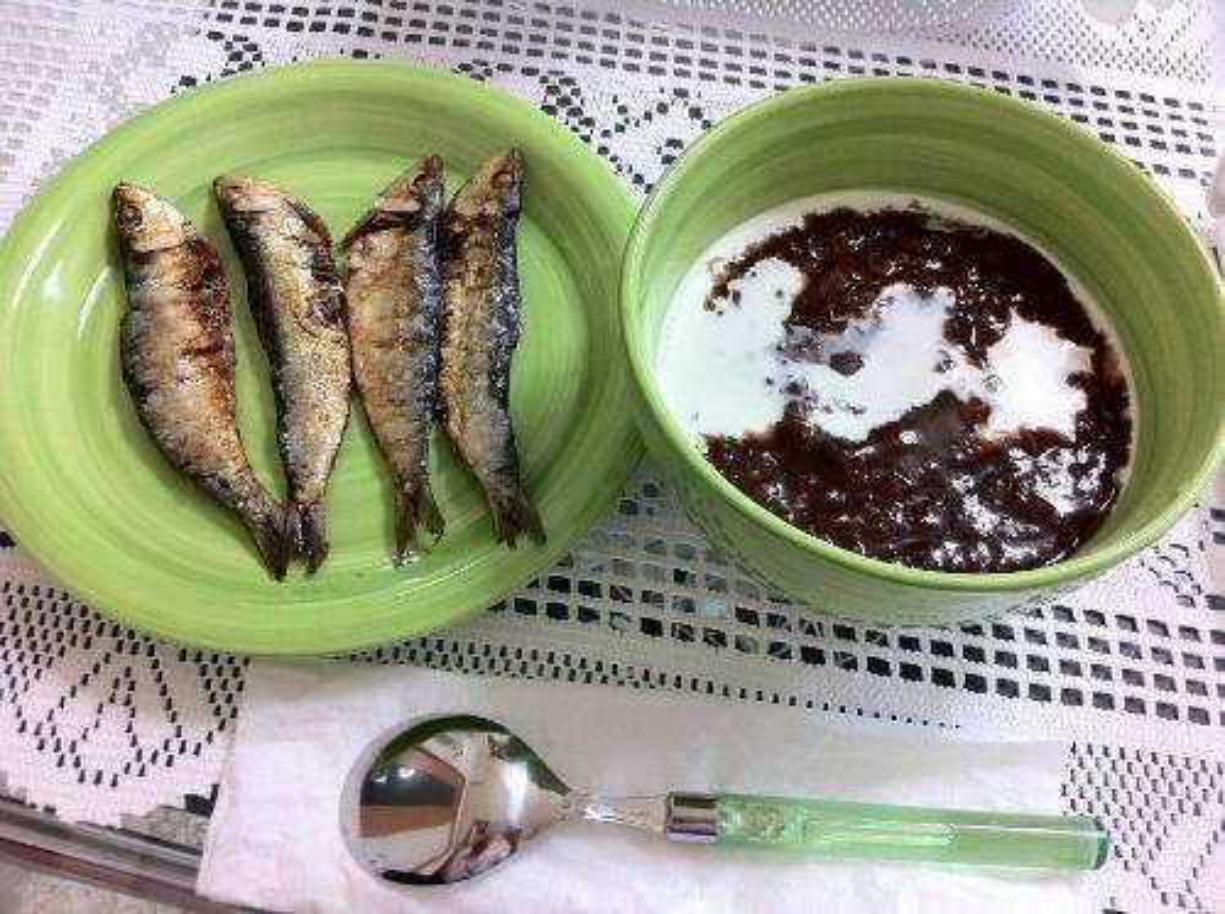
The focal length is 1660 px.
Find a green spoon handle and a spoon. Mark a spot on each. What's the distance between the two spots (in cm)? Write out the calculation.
Green spoon handle: pixel (888, 829), depth ≈ 42.5 cm
Spoon: pixel (515, 800), depth ≈ 42.8 cm
Offset in the image plane ≈ 9.6 cm
Depth offset = 42.8 - 42.5 = 0.3 cm
Distance = sqrt(offset in the image plane^2 + depth offset^2) = sqrt(9.6^2 + 0.3^2) = 9.6 cm
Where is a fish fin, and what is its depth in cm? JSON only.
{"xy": [268, 537], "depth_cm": 45.8}
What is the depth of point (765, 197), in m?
0.461
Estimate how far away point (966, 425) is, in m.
0.434
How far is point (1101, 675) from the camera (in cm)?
45.5
